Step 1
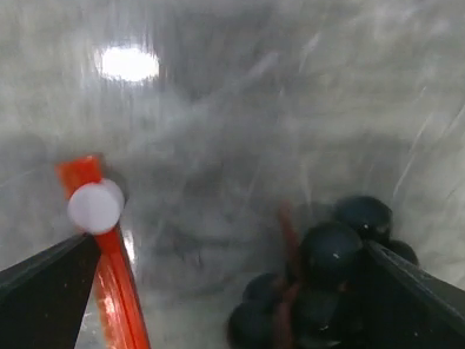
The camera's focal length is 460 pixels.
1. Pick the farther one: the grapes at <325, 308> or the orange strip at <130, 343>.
The orange strip
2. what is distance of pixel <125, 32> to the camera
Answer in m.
0.144 metres
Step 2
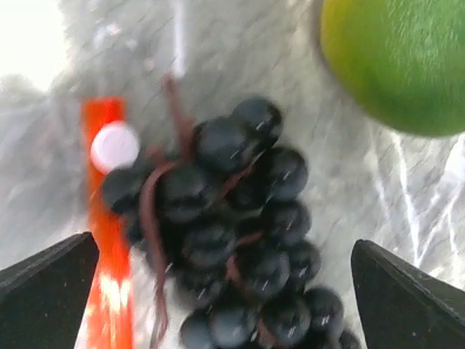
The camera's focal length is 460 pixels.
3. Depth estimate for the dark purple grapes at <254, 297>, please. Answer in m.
0.161 metres
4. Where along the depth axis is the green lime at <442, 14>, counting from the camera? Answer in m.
0.125 metres
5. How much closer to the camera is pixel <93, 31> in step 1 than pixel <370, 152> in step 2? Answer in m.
0.049 metres
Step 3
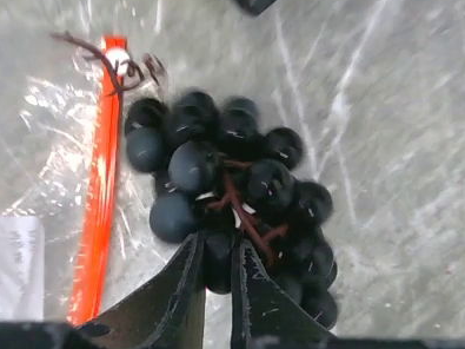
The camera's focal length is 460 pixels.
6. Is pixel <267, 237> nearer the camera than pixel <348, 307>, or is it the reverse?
Pixel <267, 237>
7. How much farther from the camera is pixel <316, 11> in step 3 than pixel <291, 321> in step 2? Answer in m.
0.141 metres
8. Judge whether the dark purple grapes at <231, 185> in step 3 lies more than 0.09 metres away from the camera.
Yes
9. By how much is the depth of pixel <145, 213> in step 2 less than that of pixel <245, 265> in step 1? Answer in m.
0.024 metres
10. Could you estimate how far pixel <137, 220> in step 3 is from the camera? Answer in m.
0.310 metres
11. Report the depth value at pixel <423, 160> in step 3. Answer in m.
0.326 metres
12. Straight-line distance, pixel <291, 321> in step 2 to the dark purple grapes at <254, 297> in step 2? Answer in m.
0.019 metres
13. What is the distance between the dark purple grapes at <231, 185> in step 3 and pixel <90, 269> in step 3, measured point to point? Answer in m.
0.183 metres
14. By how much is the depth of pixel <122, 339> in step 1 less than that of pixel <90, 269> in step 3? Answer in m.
0.140 metres
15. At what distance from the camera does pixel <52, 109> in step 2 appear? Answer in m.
0.156 metres
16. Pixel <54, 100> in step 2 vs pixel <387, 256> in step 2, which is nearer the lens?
Pixel <387, 256> in step 2
